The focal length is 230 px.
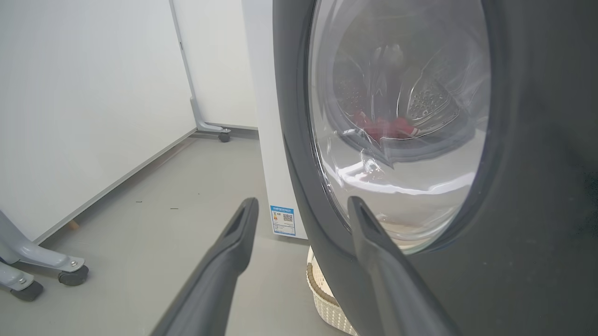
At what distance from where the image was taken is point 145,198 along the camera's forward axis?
2.547 ft

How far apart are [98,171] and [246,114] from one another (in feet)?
1.898

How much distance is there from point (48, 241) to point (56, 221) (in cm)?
8.7

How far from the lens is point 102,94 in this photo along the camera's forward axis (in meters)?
0.679

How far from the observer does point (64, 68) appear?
0.575 meters

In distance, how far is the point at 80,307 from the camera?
0.460 metres

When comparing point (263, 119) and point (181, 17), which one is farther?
point (181, 17)

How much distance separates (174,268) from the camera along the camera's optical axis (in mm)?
552

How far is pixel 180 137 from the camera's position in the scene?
1.021 meters

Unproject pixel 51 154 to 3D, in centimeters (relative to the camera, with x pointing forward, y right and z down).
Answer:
(57.6, -66.9, -2.5)

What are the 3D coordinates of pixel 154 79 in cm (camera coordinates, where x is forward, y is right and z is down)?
(84.8, -55.1, -32.4)

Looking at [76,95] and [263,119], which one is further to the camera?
[76,95]

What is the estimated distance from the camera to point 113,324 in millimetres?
436

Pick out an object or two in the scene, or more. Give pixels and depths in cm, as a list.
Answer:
- blue sticker [283,220]: 58.1 cm

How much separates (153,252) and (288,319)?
1.304ft

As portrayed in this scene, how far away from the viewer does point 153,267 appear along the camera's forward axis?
0.554 m

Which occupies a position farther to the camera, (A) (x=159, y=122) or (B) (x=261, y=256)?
(A) (x=159, y=122)

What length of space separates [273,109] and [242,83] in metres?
0.618
